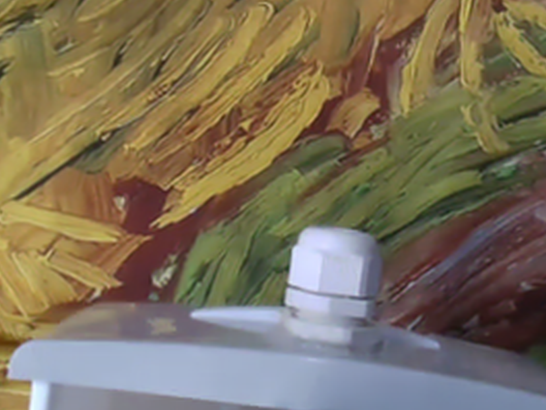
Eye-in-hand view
From the lens, the spot at pixel [282, 73] is about 44.2 centimetres away.
The spot at pixel [505, 83] appears at a camera distance of 43.7 centimetres.
From the spot at pixel [315, 102] to the spot at pixel [505, 83] it is 9.0 centimetres.
The spot at pixel [77, 17] sits 44.2 centimetres from the camera.
